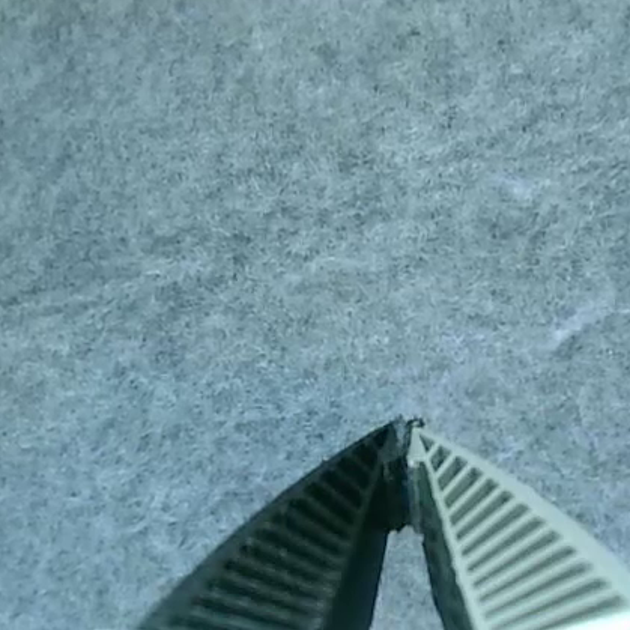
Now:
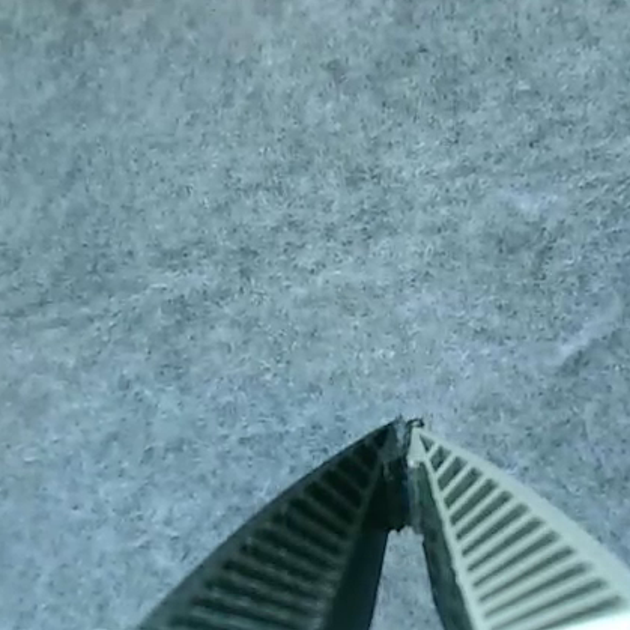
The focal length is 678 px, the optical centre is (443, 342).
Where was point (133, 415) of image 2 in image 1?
[128, 402]
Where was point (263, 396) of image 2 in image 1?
[259, 382]
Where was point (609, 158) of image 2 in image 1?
[602, 143]
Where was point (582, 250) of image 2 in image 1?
[575, 235]
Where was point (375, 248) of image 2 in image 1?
[368, 234]
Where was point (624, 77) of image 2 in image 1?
[617, 60]
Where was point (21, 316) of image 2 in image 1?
[14, 304]
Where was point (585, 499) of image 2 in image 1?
[579, 482]
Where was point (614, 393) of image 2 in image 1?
[607, 377]
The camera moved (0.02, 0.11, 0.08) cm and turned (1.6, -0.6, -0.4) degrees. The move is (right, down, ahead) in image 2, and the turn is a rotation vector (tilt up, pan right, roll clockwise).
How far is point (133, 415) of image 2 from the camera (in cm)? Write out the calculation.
In image 1: (128, 402)
Lens distortion: small
Without the rotation = (128, 402) rotated by (-1.6, 0.6, 0.4) degrees = (135, 419)
Parallax in y = 419 - 415 = 4 px, too small to triangulate
Depth by eye ≈ 17.6 cm
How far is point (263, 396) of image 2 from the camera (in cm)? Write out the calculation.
In image 1: (259, 382)
Lens distortion: small
Without the rotation = (259, 382) rotated by (-1.6, 0.6, 0.4) degrees = (266, 400)
Parallax in y = 400 - 396 = 4 px, too small to triangulate
Depth by eye ≈ 16.7 cm
